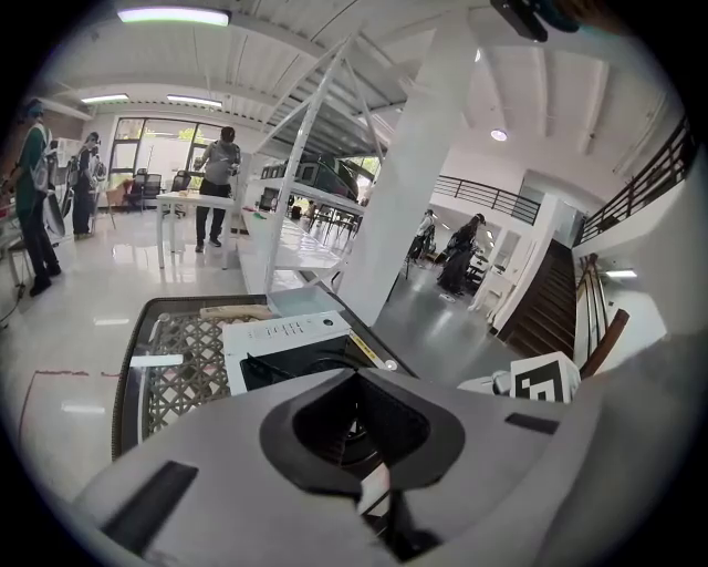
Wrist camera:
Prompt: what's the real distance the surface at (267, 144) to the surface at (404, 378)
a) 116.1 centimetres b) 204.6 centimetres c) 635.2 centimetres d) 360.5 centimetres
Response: b)

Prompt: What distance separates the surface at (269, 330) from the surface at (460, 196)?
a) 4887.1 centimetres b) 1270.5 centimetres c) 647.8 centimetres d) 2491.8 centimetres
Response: c)

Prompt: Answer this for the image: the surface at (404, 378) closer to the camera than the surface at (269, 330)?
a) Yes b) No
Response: a)

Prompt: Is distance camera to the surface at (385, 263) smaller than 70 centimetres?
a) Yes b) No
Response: b)

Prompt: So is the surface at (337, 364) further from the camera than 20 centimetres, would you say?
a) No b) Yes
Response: b)

